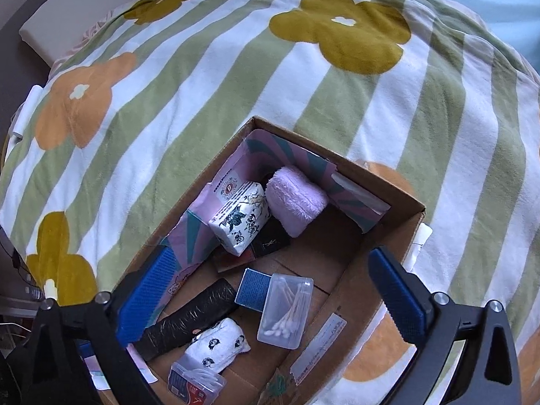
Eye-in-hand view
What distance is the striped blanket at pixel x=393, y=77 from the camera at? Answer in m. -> Roughly 0.26 m.
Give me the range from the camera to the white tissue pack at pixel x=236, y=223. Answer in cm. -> Roughly 20 cm.
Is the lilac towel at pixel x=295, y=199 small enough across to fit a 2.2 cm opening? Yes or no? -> No.
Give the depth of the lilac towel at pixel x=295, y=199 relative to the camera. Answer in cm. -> Roughly 19 cm.
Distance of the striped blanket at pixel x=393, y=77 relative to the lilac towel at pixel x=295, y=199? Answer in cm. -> Roughly 23 cm.
